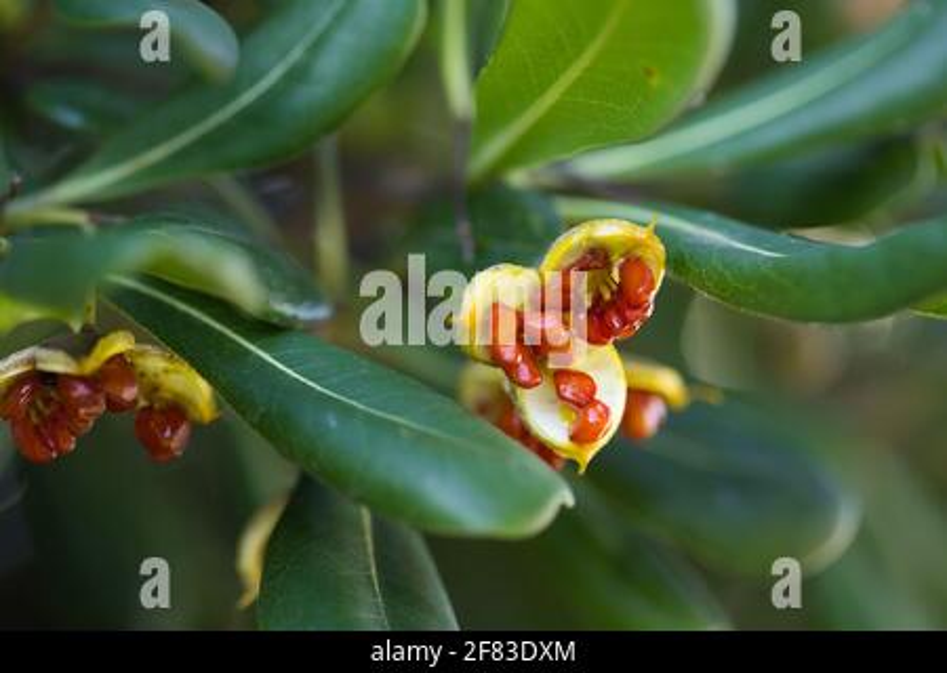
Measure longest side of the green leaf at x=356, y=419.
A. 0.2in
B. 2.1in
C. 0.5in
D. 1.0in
B
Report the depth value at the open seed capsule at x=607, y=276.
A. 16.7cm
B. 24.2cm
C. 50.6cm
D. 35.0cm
B
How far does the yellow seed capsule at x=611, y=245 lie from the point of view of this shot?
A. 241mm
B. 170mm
A
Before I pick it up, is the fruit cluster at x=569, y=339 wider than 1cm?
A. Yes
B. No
A
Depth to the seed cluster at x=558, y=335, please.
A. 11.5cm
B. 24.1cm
B
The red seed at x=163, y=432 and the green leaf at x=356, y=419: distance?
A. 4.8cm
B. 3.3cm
B
